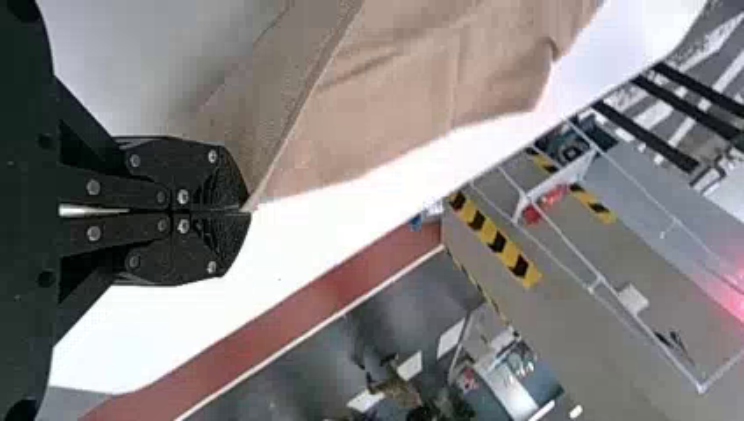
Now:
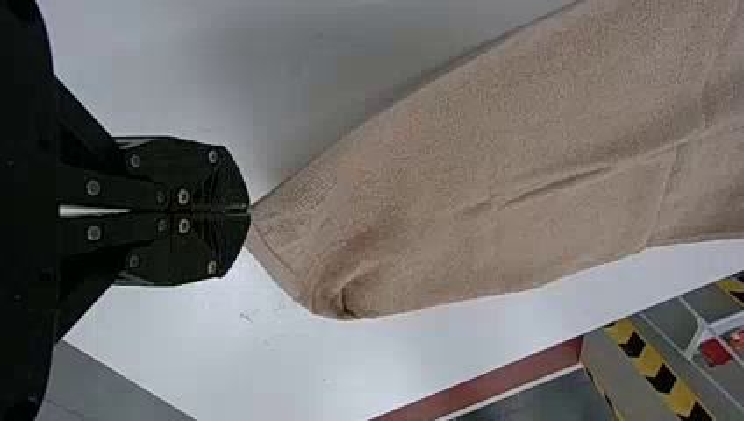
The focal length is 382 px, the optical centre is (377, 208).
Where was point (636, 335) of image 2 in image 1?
[479, 214]
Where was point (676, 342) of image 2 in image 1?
[506, 212]
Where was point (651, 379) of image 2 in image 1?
[491, 245]
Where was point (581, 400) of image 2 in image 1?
[445, 274]
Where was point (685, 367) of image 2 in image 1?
[511, 229]
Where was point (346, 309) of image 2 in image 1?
hidden
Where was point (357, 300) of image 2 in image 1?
hidden
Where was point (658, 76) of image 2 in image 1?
out of view
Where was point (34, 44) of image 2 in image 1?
on the gripper
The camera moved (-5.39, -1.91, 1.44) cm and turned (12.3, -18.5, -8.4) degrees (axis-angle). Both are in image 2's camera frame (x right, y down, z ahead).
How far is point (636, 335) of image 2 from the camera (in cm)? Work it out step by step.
In image 1: (479, 214)
Lens distortion: small
Without the rotation = (479, 214) rotated by (-12.3, 18.5, 8.4) degrees = (627, 334)
Disparity in x = 627 - 636 = -9 px, too small to triangulate
Depth ~ 200.2 cm
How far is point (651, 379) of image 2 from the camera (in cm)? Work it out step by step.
In image 1: (491, 245)
Lens distortion: small
Without the rotation = (491, 245) rotated by (-12.3, 18.5, 8.4) degrees = (642, 377)
Disparity in x = 642 - 651 = -9 px, too small to triangulate
Depth ~ 187.4 cm
